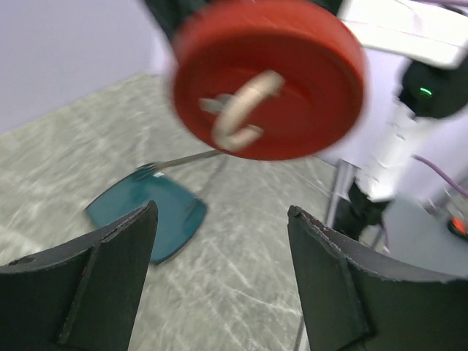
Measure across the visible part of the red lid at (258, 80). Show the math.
Real size ≈ 9.4 cm
Edge pixels: (174, 80), (363, 80)
Apparent size = 363 - 174 = 189 px
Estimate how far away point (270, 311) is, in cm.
49.4
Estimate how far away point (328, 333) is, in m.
0.086
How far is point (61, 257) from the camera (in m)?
0.080
